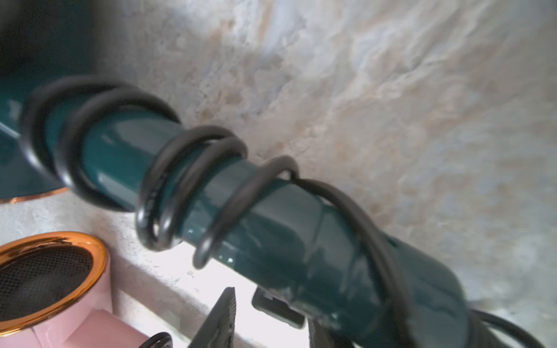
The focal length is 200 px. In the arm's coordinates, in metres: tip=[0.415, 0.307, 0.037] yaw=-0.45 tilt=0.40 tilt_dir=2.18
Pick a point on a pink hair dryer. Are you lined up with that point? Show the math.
Pink hair dryer: pixel (60, 329)
Spot straight below the gripper: (281, 272)
Error right in the picture ≈ -0.138 m
Error up in the picture ≈ -0.046 m
Picture right, in the arm's axes = (cos(yaw), sin(yaw)) = (cos(-0.45), sin(-0.45)) = (0.900, -0.435)
Picture up, in the arm's axes = (-sin(yaw), cos(yaw)) = (0.435, 0.900)
Move = error right × picture right + error up × picture up = -0.138 × (0.900, -0.435) + (-0.046) × (0.435, 0.900) = (-0.144, 0.019) m
Goal = tip + move = (0.415, 0.307) + (-0.144, 0.019) = (0.271, 0.326) m
Distance to move = √((-0.144)² + 0.019²) = 0.145 m
Lined up (within 0.02 m)? 0.145 ≥ 0.02, so no
